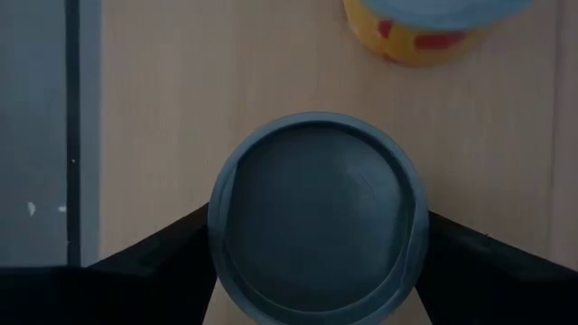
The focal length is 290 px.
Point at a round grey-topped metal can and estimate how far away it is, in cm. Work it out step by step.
Position in the image: (315, 217)
Edges: (208, 218), (428, 218)
Size in pixels = 428 - 208 = 220 px
Actual size ≈ 6.3 cm
Depth = focal length * actual size / size in pixels = 290 * 6.3 / 220 = 8.3 cm
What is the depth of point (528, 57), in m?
0.105
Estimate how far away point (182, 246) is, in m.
0.068
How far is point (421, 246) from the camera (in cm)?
8.4
